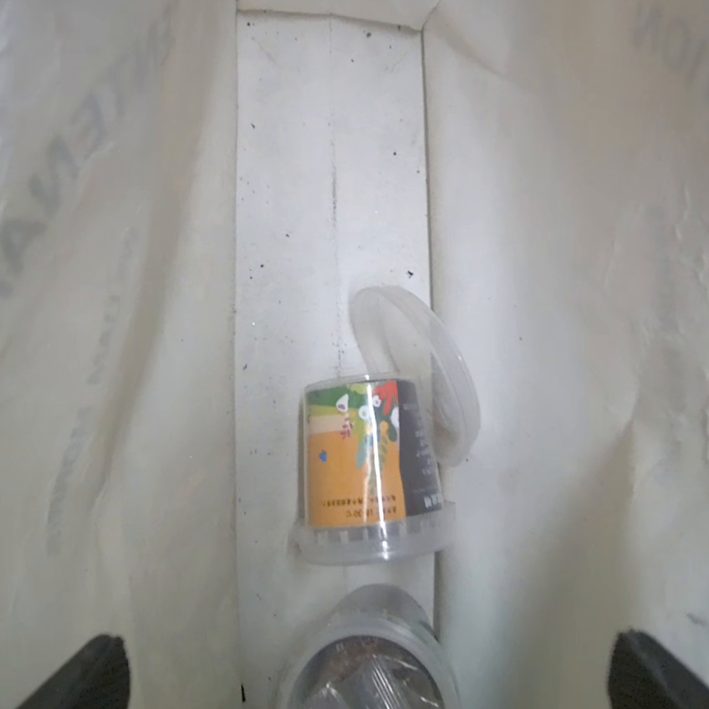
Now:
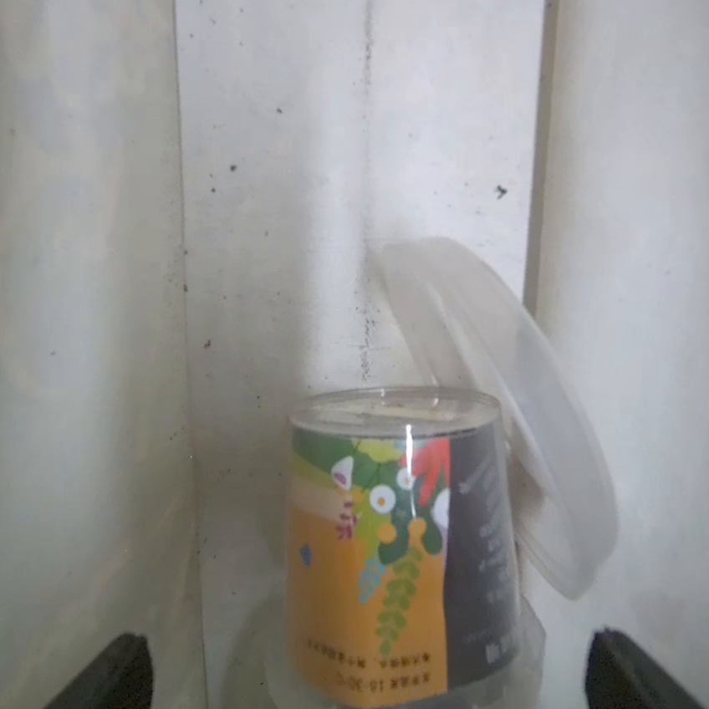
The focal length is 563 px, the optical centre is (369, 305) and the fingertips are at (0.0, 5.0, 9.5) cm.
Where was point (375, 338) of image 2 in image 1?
[344, 361]
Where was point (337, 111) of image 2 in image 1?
[318, 235]
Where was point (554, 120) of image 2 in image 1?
[434, 235]
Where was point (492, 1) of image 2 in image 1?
[397, 179]
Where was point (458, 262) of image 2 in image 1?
[398, 291]
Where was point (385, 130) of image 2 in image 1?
[345, 243]
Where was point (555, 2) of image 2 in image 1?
[429, 179]
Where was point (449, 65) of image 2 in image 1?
[377, 210]
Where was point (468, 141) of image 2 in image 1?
[390, 248]
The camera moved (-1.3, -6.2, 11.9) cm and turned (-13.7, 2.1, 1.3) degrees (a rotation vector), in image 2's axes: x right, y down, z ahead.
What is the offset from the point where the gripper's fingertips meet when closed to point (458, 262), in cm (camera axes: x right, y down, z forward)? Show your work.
Match in image 1: (398, 291)
Lens distortion: small
Corrected for the turn = (398, 291) rotated by (13.7, -2.1, -1.3) degrees = (376, 152)
Shift in y = 152 - 262 = -110 px
Pixels from centre = 152 - 305 = -153 px
Depth = (focal length * move down - pixels from centre * move ahead) / shift = (563 * (-6.2) - (-153) * 11.9) / (-110) = (-3490.6 - (-1820.7)) / (-110) = -1669.9 / (-110) = 15.2 cm
Right of the camera = (x - centre x) * depth / focal length = (458 - 369) * 15.2 / 563 = 2.4 cm
Down from the camera = (y - centre y) * depth / focal length = (262 - 305) * 15.2 / 563 = -1.2 cm
From the fingertips = (right, down, depth) - fingertips = (2.4, -1.2, 15.2) - (0.0, 5.0, 9.5) = (2.4, -6.2, 5.7) cm
Between the fingers? no
